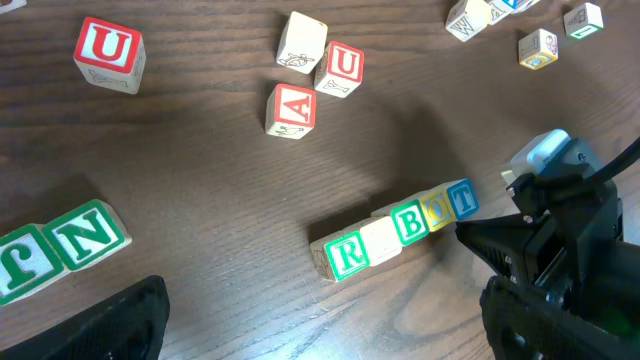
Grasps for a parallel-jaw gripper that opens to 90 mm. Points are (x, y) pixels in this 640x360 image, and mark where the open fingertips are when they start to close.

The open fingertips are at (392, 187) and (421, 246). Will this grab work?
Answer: Yes

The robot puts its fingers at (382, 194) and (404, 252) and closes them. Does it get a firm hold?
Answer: Yes

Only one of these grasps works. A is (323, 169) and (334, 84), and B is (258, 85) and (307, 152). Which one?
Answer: B

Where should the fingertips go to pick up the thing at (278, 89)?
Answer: [[252, 110], [317, 122]]

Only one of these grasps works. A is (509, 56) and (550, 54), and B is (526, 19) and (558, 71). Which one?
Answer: A

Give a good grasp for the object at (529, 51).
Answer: [[516, 25], [542, 82]]

